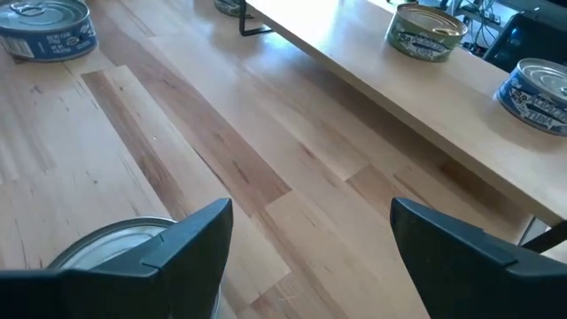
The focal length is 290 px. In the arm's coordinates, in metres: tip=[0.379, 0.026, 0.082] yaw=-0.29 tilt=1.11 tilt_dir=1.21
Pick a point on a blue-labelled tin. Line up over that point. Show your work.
Blue-labelled tin: pixel (532, 92)
Where the gripper would land: (285, 292)
Gap right in the picture ≈ 0.222 m
Gap up in the picture ≈ 0.166 m
Picture right, in the arm's axes = (cos(yaw), sin(yaw)) = (cos(-0.29), sin(-0.29)) = (0.958, -0.286)
Picture up, in the arm's axes = (-sin(yaw), cos(yaw)) = (0.286, 0.958)
Move = gap right · picture right + gap up · picture up = 0.222 · (0.958, -0.286) + 0.166 · (0.286, 0.958) = (0.260, 0.096) m
New position = tip + move = (0.379, 0.026) + (0.260, 0.096) = (0.639, 0.122) m
Distance to move = √(0.260² + 0.096²) = 0.277 m
Already lined up (within 0.02 m)? 0.277 ≥ 0.02, so no
